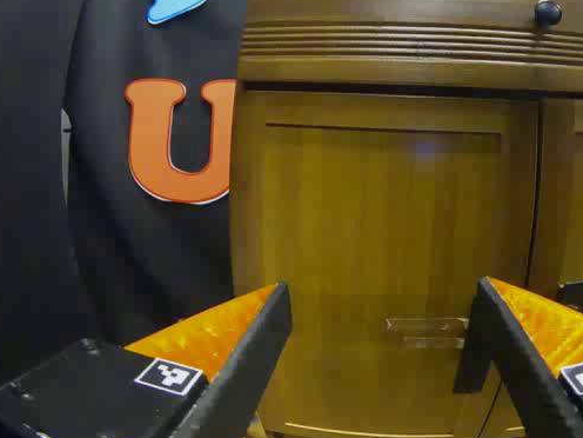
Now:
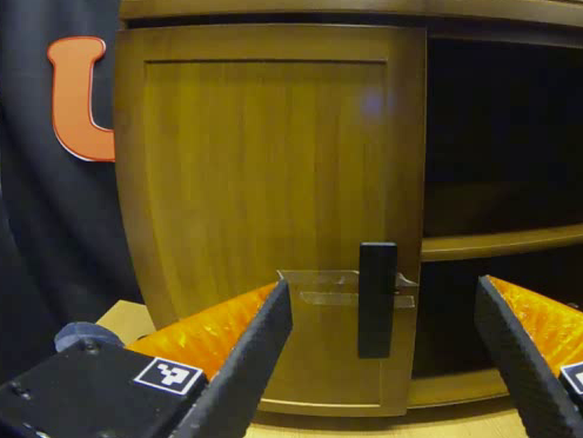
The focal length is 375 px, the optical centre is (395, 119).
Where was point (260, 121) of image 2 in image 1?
[383, 187]
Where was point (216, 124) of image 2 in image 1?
[340, 188]
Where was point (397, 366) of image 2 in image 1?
[480, 401]
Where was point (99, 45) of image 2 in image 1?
[179, 89]
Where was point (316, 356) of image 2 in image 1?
[406, 397]
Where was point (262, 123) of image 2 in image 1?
[385, 188]
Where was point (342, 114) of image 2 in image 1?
[461, 182]
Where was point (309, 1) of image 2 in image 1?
[432, 75]
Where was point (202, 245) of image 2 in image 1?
[313, 298]
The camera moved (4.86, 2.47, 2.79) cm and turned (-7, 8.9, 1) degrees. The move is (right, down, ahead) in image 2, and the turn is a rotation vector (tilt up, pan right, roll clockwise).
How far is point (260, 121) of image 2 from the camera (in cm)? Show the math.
Same point in image 1: (383, 187)
Lens distortion: too large to triangulate
Depth by eye ≈ 28.1 cm
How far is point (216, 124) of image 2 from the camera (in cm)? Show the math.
Same point in image 1: (340, 188)
Lens distortion: too large to triangulate
Depth by eye ≈ 27.5 cm
